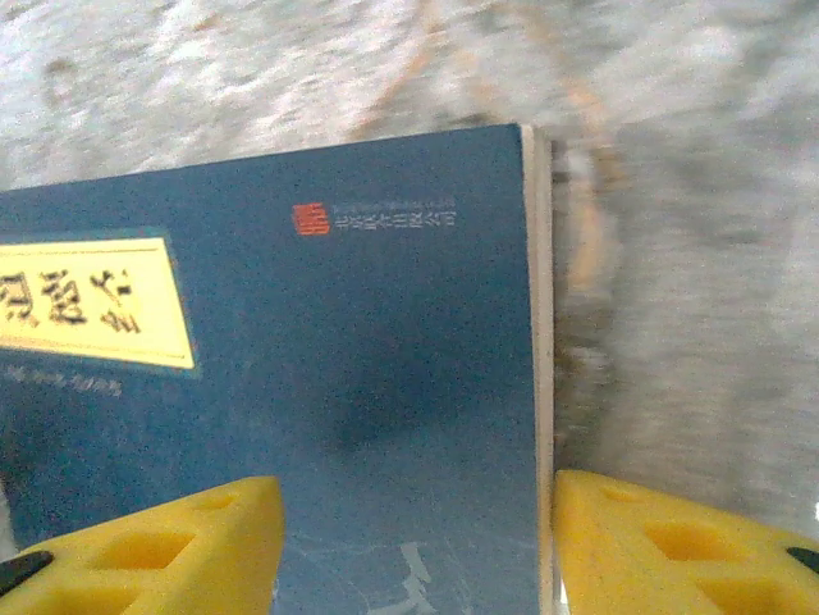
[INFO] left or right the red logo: left
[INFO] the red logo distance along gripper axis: 0.7 in
